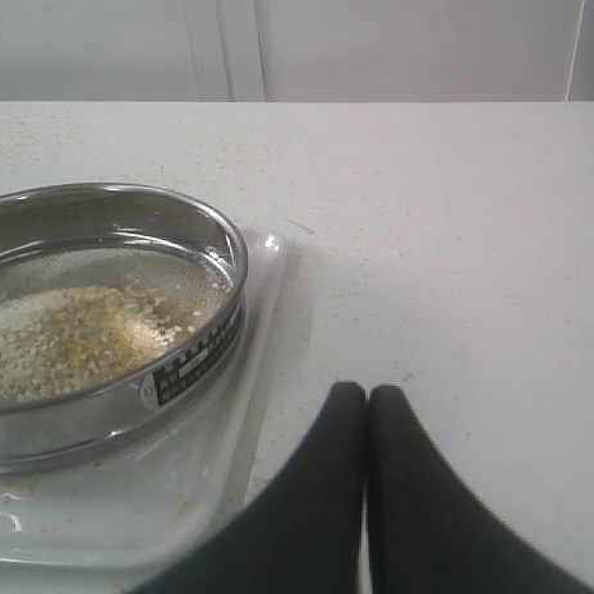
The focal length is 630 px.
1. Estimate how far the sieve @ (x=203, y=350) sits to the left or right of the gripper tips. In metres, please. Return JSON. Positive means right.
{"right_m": -0.085}
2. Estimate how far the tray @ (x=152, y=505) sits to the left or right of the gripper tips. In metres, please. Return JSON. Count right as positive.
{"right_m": -0.101}
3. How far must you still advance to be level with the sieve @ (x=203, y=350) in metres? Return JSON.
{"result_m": 0.201}
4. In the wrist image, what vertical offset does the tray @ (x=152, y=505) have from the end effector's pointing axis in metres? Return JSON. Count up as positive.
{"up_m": -0.145}
